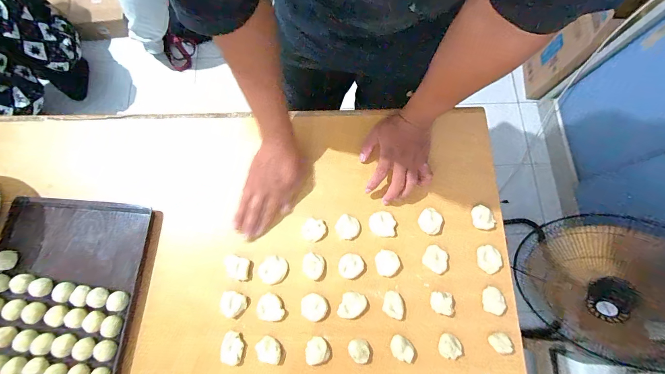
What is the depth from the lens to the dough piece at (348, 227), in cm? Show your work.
Edges: (346, 213), (346, 240)
Real span across the view ≈ 4.6 cm
Apparent span = 240 - 213 = 27 px
Focal length ≈ 300 px
Distance from the camera = focal length × real span / apparent span = 300 × 4.6 / 27 = 51.1 cm
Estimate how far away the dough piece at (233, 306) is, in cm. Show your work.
Edges: (219, 303), (248, 303)
Real span across the view ≈ 4.5 cm
Apparent span = 248 - 219 = 29 px
Distance from the camera = focal length × real span / apparent span = 300 × 4.5 / 29 = 46.6 cm
